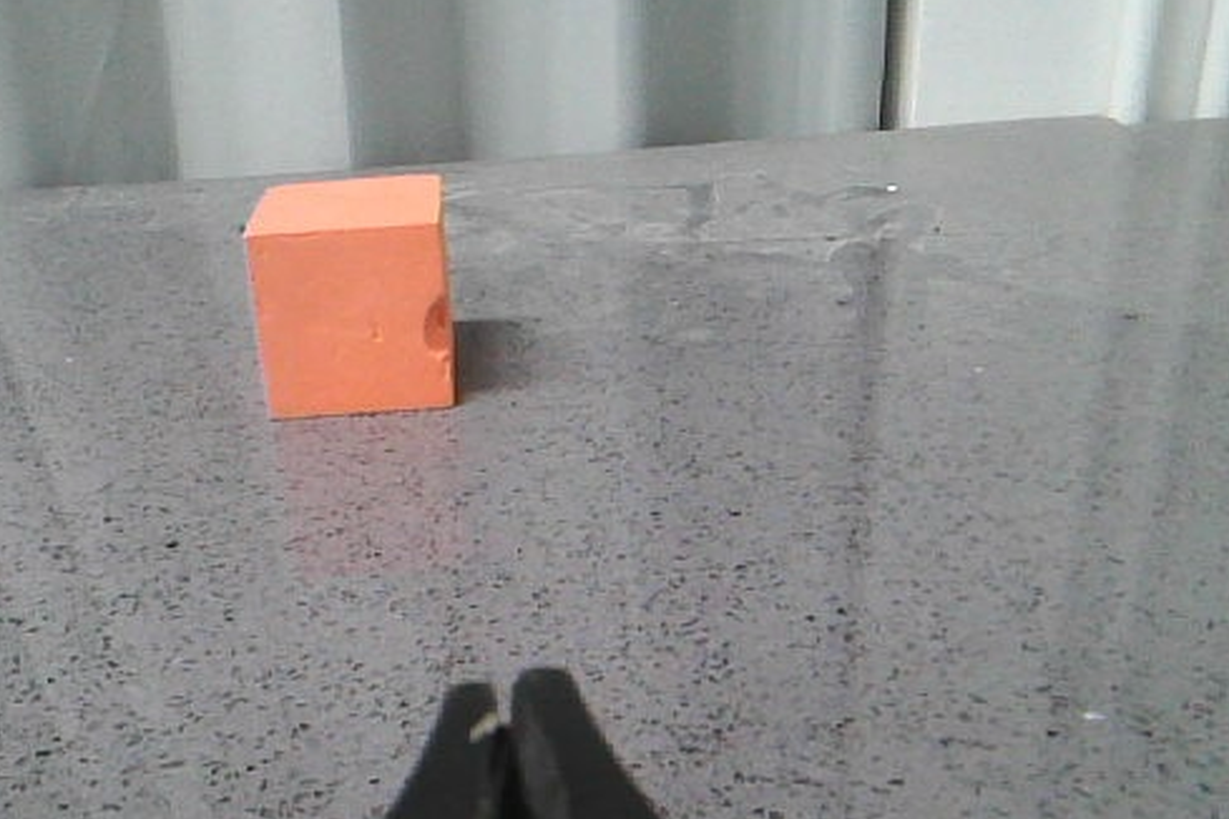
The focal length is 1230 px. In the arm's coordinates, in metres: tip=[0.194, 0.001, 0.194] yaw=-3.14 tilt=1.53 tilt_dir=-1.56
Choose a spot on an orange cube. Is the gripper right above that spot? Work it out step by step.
Orange cube: at (345, 254)
Spot straight below the gripper: below the picture
Error right in the picture ≈ -0.052 m
Error up in the picture ≈ 0.276 m
Picture right, in the arm's axes = (cos(yaw), sin(yaw)) = (cos(-3.14), sin(-3.14)) = (-1.000, -0.002)
Picture up, in the arm's axes = (-sin(yaw), cos(yaw)) = (0.002, -1.000)
Move = error right × picture right + error up × picture up = -0.052 × (-1.000, -0.002) + 0.276 × (0.002, -1.000) = (0.053, -0.276) m
Target = tip + move = (0.194, 0.001) + (0.053, -0.276) = (0.247, -0.275) m
Distance to move = √(0.053² + (-0.276)²) = 0.281 m
Lined up (within 0.02 m)? 0.281 ≥ 0.02, so no
